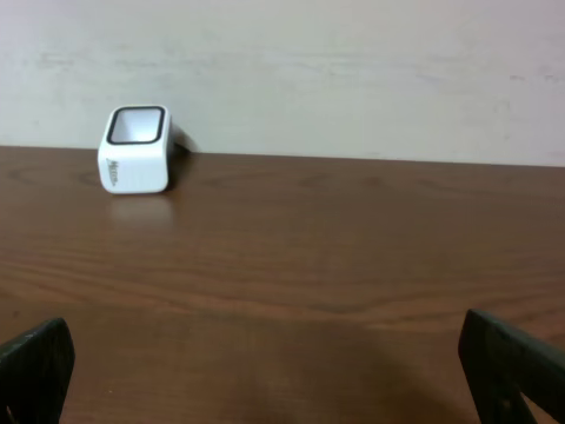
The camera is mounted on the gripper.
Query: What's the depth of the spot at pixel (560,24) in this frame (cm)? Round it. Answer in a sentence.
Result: The depth of the spot at pixel (560,24) is 49 cm.
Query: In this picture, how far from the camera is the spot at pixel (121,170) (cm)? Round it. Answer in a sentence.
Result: The depth of the spot at pixel (121,170) is 47 cm.
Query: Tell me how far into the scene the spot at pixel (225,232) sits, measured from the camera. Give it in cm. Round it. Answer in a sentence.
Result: Seen from the camera, the spot at pixel (225,232) lies at a depth of 42 cm.
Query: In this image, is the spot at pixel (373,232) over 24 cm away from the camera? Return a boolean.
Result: true
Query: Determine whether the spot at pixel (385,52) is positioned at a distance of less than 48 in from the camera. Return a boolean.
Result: true
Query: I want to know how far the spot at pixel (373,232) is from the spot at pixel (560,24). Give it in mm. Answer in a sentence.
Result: Taking depth into account, the spot at pixel (373,232) and the spot at pixel (560,24) are 358 mm apart.
